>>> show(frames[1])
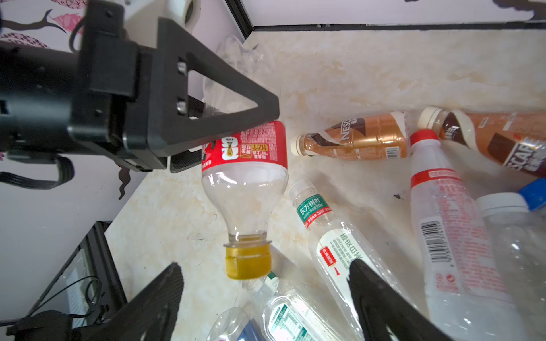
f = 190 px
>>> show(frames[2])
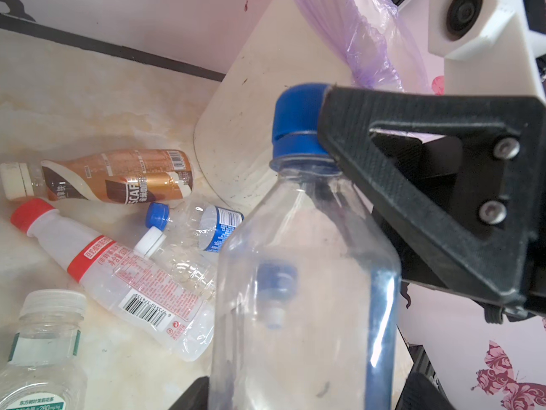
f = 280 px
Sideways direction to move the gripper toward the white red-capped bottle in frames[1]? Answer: right
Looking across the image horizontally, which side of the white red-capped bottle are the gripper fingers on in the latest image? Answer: right
